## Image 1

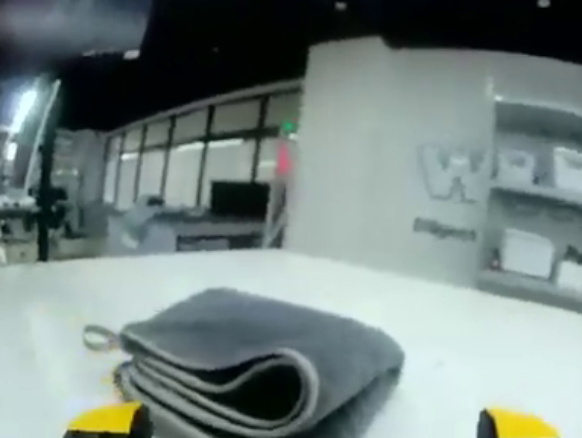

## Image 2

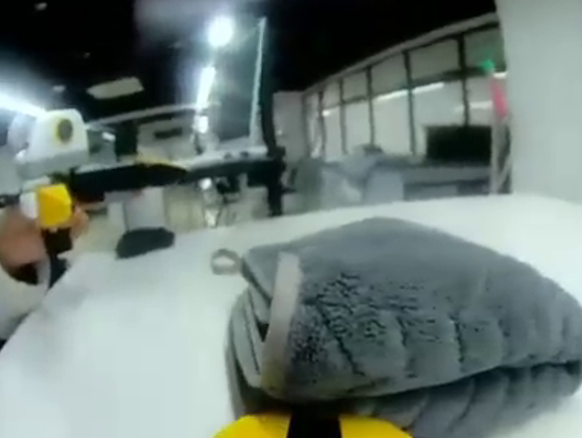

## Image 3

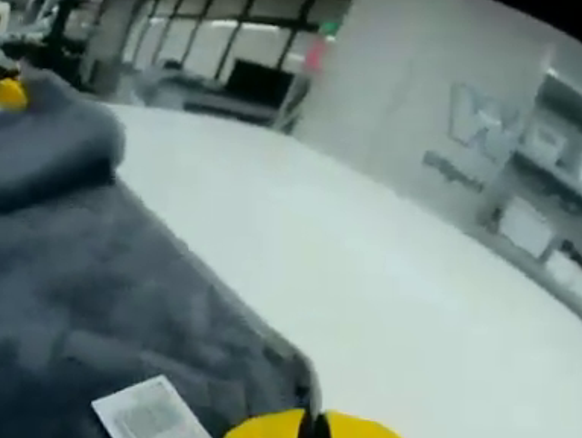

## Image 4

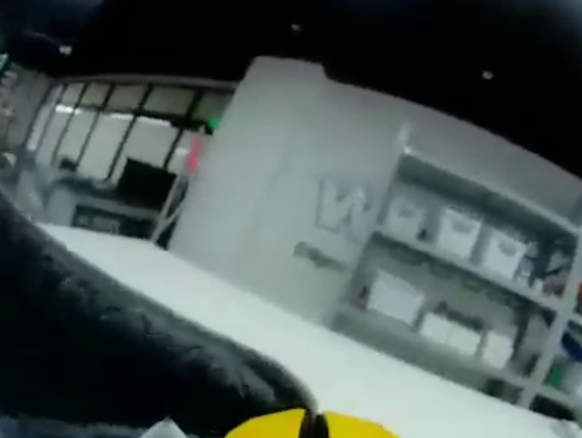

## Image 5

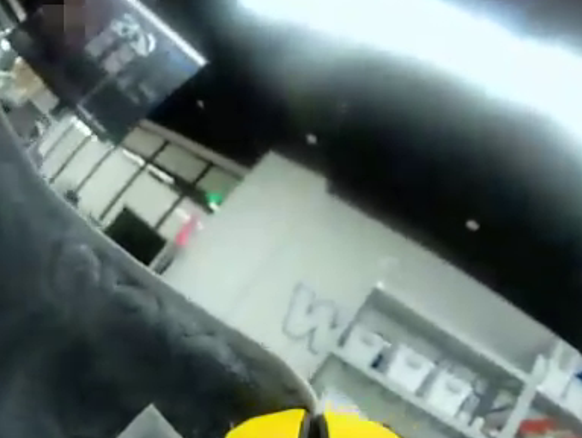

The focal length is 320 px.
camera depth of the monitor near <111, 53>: 70.6 centimetres.
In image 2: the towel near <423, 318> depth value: 8.7 centimetres.
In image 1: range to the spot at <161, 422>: 16.4 centimetres.
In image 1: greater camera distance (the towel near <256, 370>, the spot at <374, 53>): The spot at <374, 53>.
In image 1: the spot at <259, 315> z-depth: 25.3 centimetres.
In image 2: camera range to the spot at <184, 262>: 39.0 centimetres.
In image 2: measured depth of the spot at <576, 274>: 23.9 centimetres.
